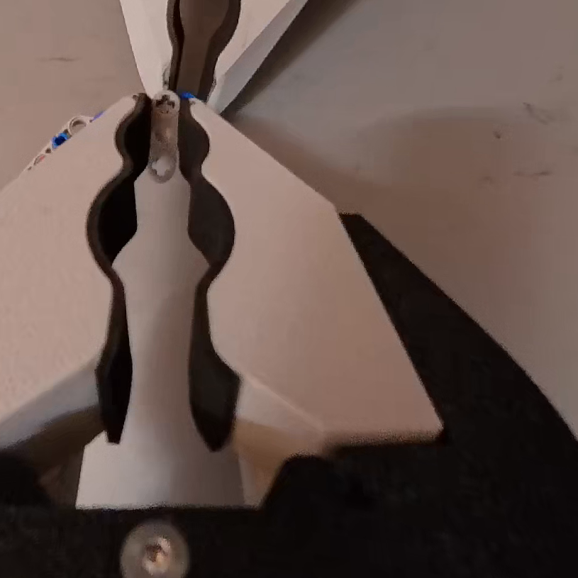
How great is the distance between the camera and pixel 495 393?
80mm

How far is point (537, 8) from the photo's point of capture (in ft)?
0.621

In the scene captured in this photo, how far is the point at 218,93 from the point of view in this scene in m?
0.160

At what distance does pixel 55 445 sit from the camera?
7.0cm

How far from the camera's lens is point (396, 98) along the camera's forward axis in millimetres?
185

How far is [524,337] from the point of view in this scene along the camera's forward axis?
18.5 centimetres

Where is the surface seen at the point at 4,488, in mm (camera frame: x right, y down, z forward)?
(-29, 20, 59)

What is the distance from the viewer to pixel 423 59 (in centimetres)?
18.6

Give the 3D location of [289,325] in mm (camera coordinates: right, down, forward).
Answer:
(-1, 4, 82)

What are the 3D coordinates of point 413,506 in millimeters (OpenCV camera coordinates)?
(11, 21, 68)

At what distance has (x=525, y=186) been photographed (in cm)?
18.7

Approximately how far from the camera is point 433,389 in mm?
78
